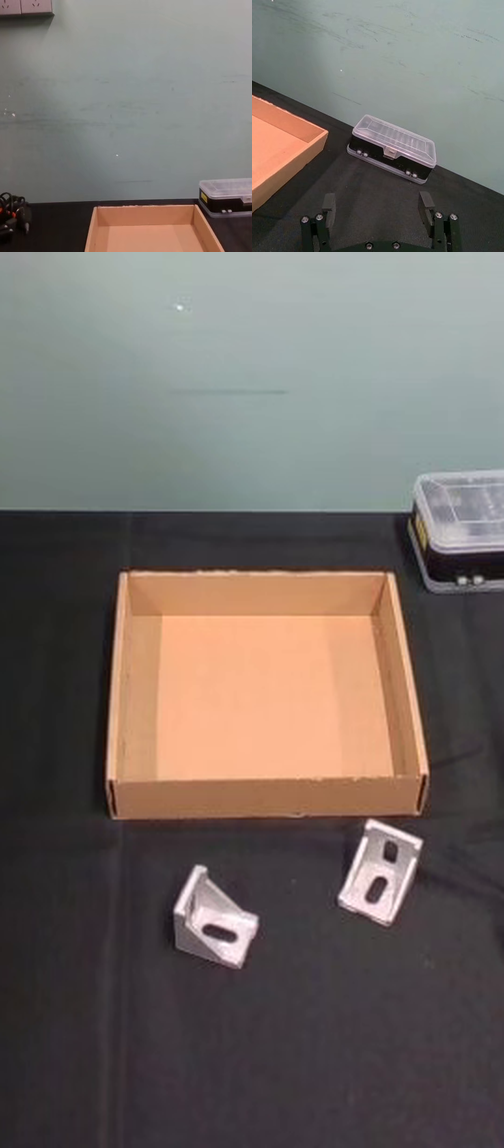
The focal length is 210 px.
**Need the closer of the organiser case at (393,148) and the surface at (294,78) to the camera.**
organiser case at (393,148)

**Can you tell how far the surface at (446,102) is from the camera (m)? A rough figure will do.**
0.66

**If I'm looking through this camera, how far away is the surface at (414,53) (m)? A rough figure will do.**
0.64

**At what distance from the camera does the surface at (254,61) appear (m)? A rough figure will do.**
0.80

**need distance the surface at (446,102) to the organiser case at (393,148)
I need it in m. A rough figure will do.**
0.37

**Along the viewing direction, how far away is the surface at (460,215) (m)? A rough figure will do.**
0.34

**Distance of the surface at (356,219) from the lens (m)? A rough figure will do.**
0.26

